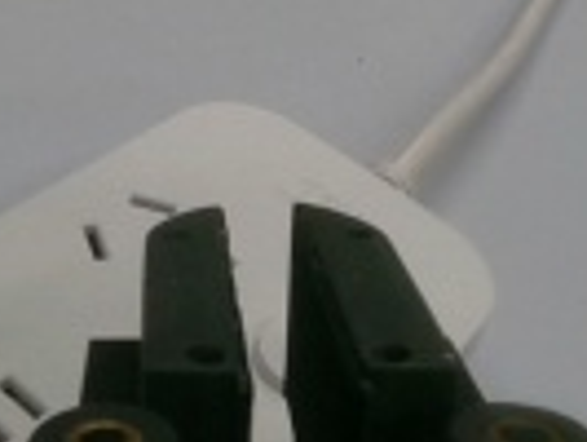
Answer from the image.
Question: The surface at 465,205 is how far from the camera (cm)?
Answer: It's roughly 23.2 cm from the lens.

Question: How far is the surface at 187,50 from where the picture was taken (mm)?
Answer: Its depth is about 247 mm.

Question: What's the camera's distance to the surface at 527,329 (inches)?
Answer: The depth is 8.1 in.

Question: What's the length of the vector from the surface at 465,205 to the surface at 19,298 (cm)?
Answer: About 12.5 cm apart.

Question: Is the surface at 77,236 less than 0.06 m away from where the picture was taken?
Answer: no

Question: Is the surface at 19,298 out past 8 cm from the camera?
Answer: yes

